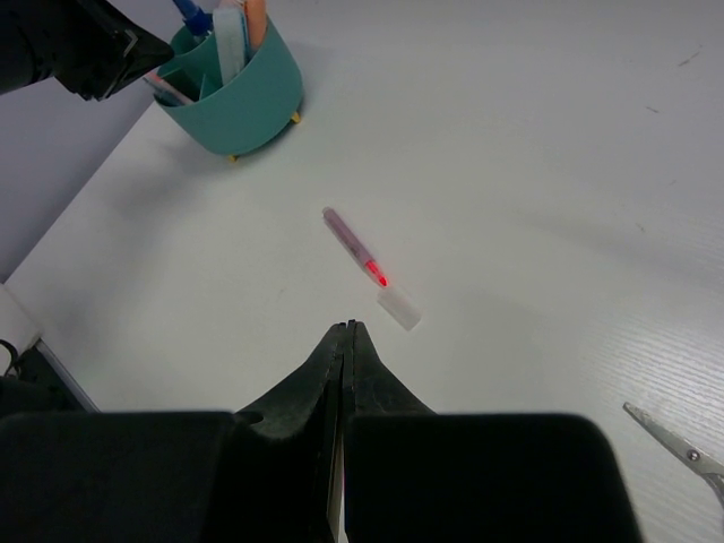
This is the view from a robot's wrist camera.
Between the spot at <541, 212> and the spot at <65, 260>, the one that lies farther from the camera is the spot at <65, 260>.
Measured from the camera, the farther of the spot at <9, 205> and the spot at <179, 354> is the spot at <9, 205>.
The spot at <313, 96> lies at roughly 51 centimeters from the camera.
